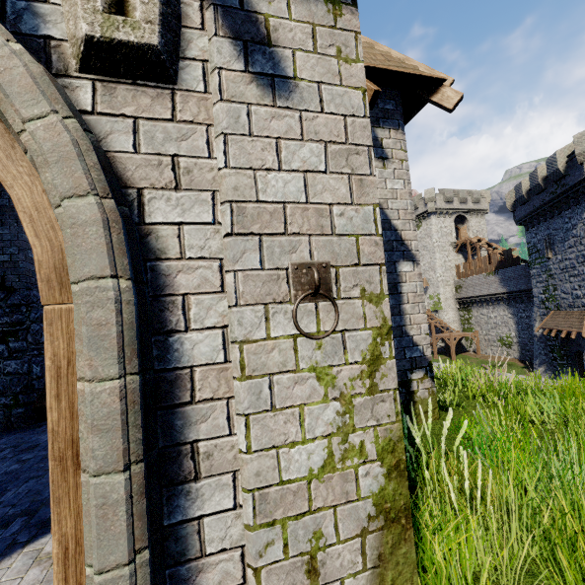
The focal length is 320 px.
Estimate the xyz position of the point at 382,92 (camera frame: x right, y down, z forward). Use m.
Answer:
(1.63, -3.63, 5.84)

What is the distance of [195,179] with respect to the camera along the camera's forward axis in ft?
5.57

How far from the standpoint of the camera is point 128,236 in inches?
58.0

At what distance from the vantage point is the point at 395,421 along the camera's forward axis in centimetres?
183

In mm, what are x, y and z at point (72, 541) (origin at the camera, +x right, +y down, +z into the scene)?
(-1003, 1135, 1411)

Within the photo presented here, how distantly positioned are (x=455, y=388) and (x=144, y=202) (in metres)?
8.19

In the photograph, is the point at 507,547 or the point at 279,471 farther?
the point at 507,547

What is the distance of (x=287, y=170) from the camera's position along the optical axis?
181 cm

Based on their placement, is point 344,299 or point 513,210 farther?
point 513,210

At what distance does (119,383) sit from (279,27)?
211 centimetres

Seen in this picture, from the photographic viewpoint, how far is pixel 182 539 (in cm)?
149

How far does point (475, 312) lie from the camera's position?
41258 mm

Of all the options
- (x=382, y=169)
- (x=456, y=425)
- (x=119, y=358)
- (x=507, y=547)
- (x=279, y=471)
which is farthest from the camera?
(x=382, y=169)

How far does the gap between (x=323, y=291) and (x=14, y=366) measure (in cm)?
942

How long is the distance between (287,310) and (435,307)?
159 ft

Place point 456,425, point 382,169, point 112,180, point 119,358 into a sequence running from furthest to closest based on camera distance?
point 382,169
point 456,425
point 112,180
point 119,358

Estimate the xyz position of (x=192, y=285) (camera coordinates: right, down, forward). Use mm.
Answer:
(-515, -34, 1634)

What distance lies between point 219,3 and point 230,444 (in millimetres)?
2395

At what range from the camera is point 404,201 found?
5728mm

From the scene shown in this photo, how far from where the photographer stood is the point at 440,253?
45.0 meters

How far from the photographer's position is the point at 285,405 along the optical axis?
1659 mm

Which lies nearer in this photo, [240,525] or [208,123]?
[240,525]

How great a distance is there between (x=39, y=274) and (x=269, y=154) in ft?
4.28
